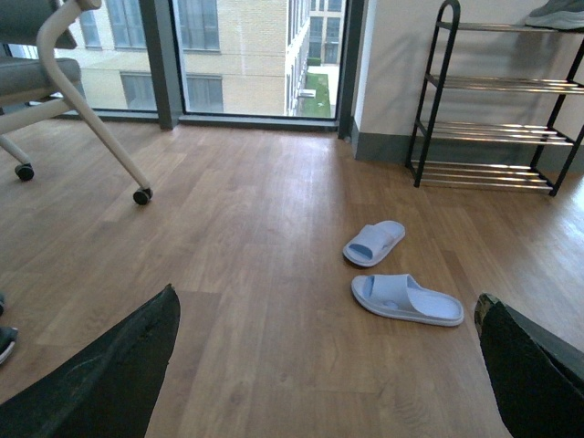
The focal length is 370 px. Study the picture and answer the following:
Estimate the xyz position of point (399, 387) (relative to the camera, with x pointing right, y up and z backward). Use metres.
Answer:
(0.185, -0.281, -0.624)

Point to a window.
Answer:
[246, 55]

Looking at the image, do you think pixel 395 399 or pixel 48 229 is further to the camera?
pixel 48 229

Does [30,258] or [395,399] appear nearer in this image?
[395,399]

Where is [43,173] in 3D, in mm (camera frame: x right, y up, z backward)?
(-967, 197, -1405)

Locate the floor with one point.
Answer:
(255, 365)

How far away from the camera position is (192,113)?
6.065ft

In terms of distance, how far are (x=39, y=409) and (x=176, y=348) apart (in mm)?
680

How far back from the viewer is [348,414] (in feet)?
1.914

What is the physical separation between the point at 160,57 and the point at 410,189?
1212 mm

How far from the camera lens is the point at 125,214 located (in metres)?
1.122

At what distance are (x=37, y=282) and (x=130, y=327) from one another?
953 mm

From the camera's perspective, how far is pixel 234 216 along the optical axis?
1.108 meters

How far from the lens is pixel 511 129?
4.402ft

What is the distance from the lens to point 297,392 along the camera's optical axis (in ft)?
2.014

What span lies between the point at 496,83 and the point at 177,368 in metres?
1.297

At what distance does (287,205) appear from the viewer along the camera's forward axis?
1164mm

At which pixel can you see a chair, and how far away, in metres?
(86,108), 0.896 metres

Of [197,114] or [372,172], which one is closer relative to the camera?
[372,172]

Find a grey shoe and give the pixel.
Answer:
(557,14)

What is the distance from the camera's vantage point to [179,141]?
1705mm
